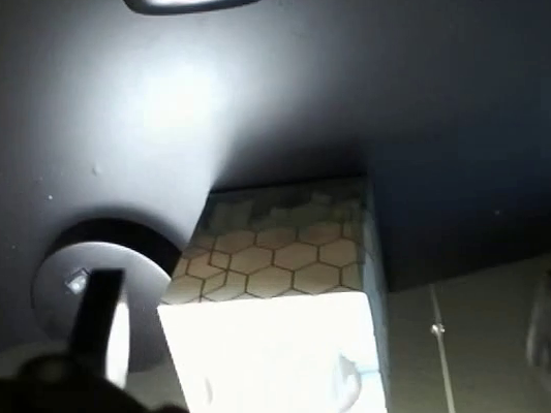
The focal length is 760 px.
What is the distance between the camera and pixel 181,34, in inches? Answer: The depth is 18 inches.
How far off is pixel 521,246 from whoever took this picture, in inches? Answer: Pixel 521,246 sits about 20 inches away.
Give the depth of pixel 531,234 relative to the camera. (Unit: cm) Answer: 51 centimetres or so.
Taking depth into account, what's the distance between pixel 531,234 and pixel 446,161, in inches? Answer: Best guess: 3 inches.
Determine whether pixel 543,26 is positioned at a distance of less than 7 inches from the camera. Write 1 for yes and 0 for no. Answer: 0
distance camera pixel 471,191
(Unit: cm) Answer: Roughly 50 centimetres.
